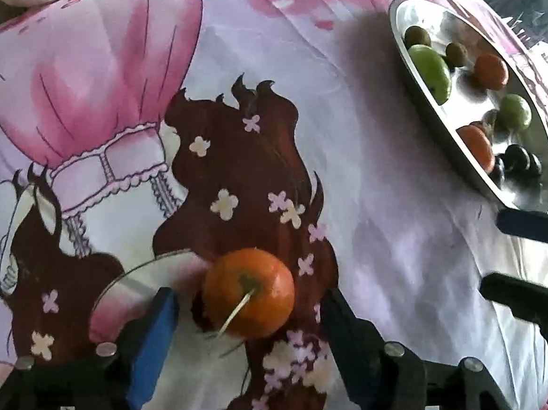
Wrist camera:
Q: what is distance between the green fruit at pixel 430,64 and the orange fruit at pixel 239,273
(A) 40 millimeters
(B) 67 millimeters
(C) 114 millimeters
(D) 193 millimeters
A: (D)
Q: What depth does the camera see the green fruit at pixel 430,64 at?
(A) 1270 millimeters
(B) 154 millimeters
(C) 311 millimeters
(D) 629 millimeters
A: (B)
Q: The orange fruit at pixel 239,273: how wide?
(A) 37 millimeters
(B) 21 millimeters
A: (A)
Q: What's the depth to the orange fruit at pixel 239,273?
(A) 62 millimeters
(B) 107 millimeters
(C) 185 millimeters
(D) 319 millimeters
A: (B)
